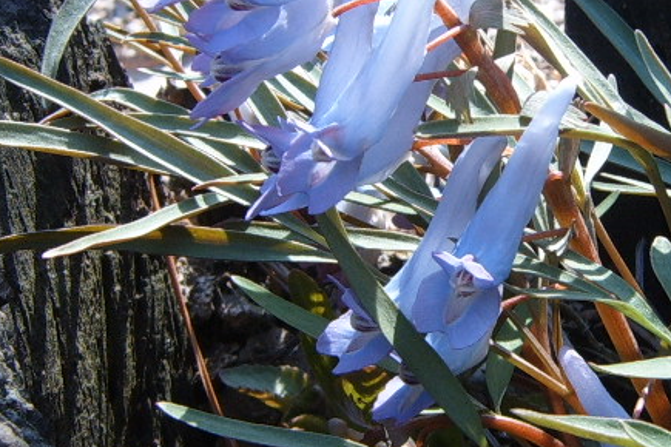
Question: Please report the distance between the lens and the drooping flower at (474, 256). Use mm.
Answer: 141 mm.

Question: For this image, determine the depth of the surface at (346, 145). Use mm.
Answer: 138 mm.

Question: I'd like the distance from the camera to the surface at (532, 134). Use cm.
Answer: 14.1 cm.

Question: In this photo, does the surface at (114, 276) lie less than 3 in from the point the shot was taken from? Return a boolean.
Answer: False

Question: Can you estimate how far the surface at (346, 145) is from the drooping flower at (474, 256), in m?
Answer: 0.013 m.

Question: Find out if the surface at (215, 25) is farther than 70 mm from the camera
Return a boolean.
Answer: True

